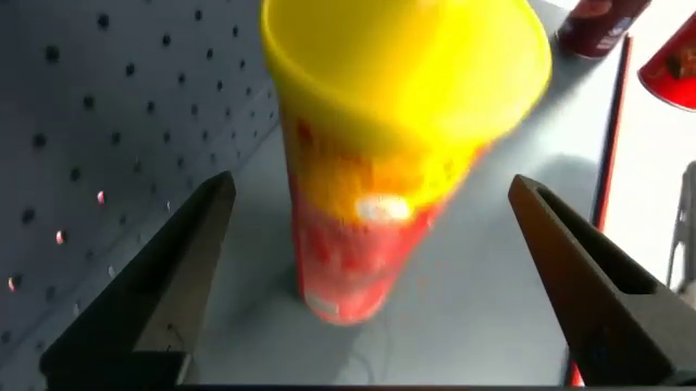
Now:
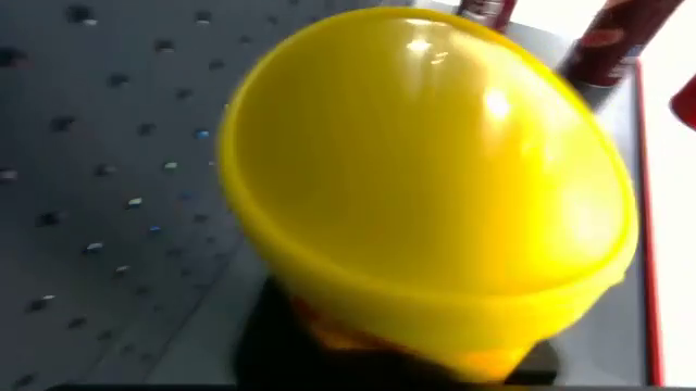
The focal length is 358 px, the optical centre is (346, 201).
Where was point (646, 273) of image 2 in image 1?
[596, 221]
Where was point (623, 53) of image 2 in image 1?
[612, 26]
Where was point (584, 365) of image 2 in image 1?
[527, 289]
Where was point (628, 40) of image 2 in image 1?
[617, 13]
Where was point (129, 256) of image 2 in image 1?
[145, 155]
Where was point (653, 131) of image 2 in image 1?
[628, 103]
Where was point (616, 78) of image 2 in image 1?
[603, 50]
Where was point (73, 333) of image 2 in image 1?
[98, 211]
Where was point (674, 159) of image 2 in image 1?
[643, 128]
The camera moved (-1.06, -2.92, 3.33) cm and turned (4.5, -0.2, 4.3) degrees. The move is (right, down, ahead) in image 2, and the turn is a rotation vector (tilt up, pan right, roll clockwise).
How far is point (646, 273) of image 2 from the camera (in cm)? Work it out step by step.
In image 1: (596, 221)
Lens distortion: small
Without the rotation = (596, 221) rotated by (-4.5, 0.2, -4.3) degrees = (601, 230)
Disparity in x = 601 - 646 = -45 px
Pixels from centre = 601 - 346 = 255 px
Depth = (focal length · move right - pixels from centre · move ahead) / disparity = (358 · (-1.06) - 255 · 3.33) / (-45) = (-379.48 - 849.15) / (-45) = -1228.63 / (-45) = 27.3 cm
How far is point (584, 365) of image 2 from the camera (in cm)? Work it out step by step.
In image 1: (527, 289)
Lens distortion: small
Without the rotation = (527, 289) rotated by (-4.5, 0.2, -4.3) degrees = (540, 305)
Disparity in y = 305 - 365 = -60 px
Pixels from centre = 305 - 201 = 104 px
Depth = (focal length · move down - pixels from centre · move ahead) / disparity = (358 · (-2.92) - 104 · 3.33) / (-60) = (-1045.36 - 346.32) / (-60) = -1391.68 / (-60) = 23.2 cm
